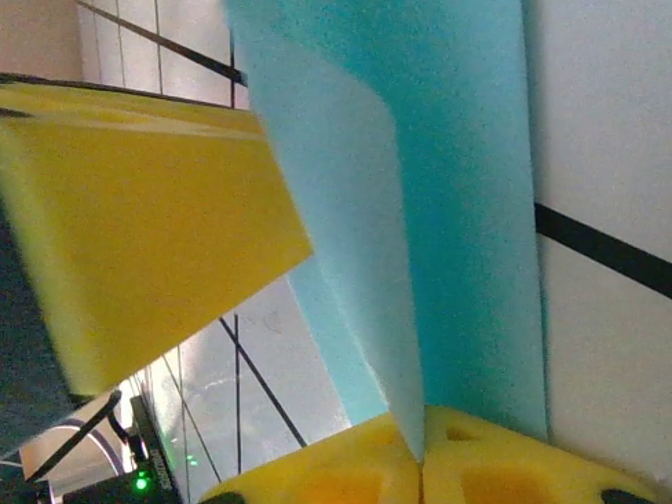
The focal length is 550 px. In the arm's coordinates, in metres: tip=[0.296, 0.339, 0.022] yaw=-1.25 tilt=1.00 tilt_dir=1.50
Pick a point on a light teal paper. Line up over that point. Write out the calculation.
Light teal paper: pixel (375, 7)
Where the gripper would land: (460, 420)
Gap right in the image ~ -0.002 m
Gap up in the image ~ 0.070 m
Image right, in the arm's axes = (cos(yaw), sin(yaw)) = (cos(-1.25), sin(-1.25)) = (0.315, -0.949)
Image up, in the arm's axes = (-sin(yaw), cos(yaw)) = (0.949, 0.315)
Move = gap right * image right + gap up * image up = -0.002 * (0.315, -0.949) + 0.070 * (0.949, 0.315) = (0.066, 0.024) m
New position = tip + move = (0.296, 0.339) + (0.066, 0.024) = (0.362, 0.363) m
Length of the move = sqrt(0.066**2 + 0.024**2) = 0.070 m
Already lined up (within 0.02 m)? 0.070 >= 0.02, so no
